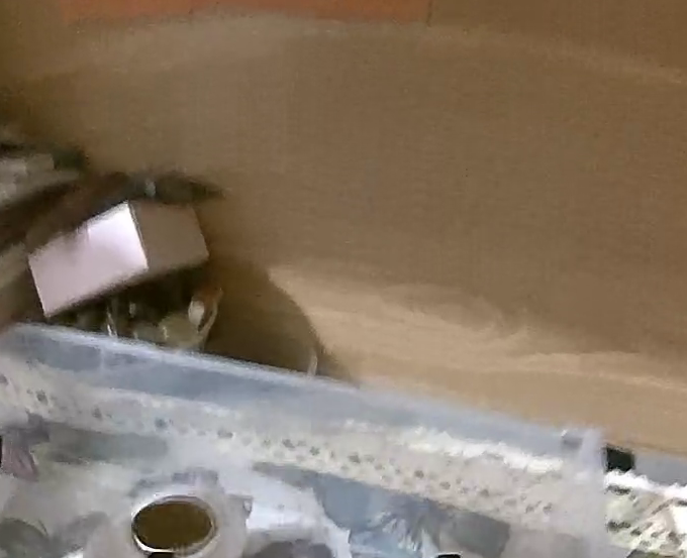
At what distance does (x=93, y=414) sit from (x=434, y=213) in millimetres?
199

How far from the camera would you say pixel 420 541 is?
25.0 cm

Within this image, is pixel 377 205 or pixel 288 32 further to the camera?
pixel 377 205

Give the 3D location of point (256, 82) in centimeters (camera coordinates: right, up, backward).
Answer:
(-4.3, 10.4, -31.2)

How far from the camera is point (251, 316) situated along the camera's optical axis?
371mm

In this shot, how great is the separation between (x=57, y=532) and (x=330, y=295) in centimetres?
19.3

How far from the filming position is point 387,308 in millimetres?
347

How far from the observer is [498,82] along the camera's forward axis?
0.921ft

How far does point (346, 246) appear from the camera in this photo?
33.9 cm

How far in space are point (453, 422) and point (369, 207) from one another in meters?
0.133

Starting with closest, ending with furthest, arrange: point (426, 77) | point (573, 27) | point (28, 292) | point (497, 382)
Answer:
point (573, 27) → point (426, 77) → point (28, 292) → point (497, 382)

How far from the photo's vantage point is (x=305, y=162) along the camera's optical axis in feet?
1.067

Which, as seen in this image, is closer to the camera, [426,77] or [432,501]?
[432,501]

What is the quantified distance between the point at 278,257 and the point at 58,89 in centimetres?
17.2

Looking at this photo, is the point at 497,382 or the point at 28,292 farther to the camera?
the point at 497,382

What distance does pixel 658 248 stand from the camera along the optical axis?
28.8 cm

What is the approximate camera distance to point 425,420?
0.247 meters

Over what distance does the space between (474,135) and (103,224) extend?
18.3 cm

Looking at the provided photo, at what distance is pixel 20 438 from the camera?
28.3cm

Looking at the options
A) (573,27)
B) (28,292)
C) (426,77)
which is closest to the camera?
(573,27)

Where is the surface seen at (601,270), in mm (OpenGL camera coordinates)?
(132, 9, -303)

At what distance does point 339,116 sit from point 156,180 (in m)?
0.098

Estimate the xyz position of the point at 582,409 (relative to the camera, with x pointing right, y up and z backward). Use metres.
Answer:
(0.138, -0.069, -0.335)
